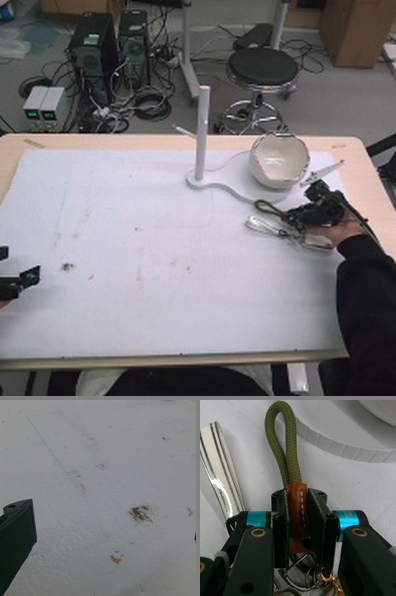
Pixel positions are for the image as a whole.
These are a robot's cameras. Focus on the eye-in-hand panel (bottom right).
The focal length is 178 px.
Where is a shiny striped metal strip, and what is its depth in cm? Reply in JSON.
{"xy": [216, 469], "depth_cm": 11.9}
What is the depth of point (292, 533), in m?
0.09
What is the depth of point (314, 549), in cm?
8.5
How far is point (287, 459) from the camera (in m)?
0.10
